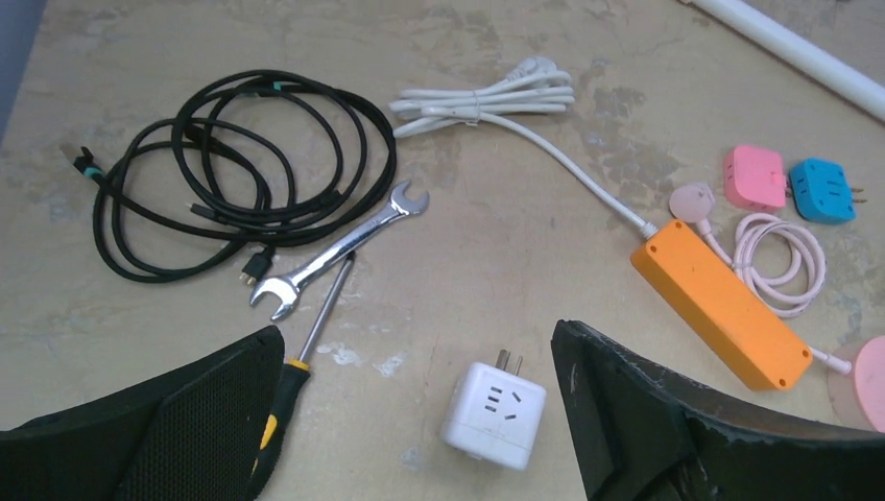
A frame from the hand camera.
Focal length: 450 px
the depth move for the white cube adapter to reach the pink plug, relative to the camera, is farther
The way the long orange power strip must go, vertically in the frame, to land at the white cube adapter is down.
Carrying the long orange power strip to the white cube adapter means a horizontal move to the left in the frame.
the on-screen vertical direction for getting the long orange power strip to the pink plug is up
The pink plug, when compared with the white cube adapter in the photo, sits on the right.
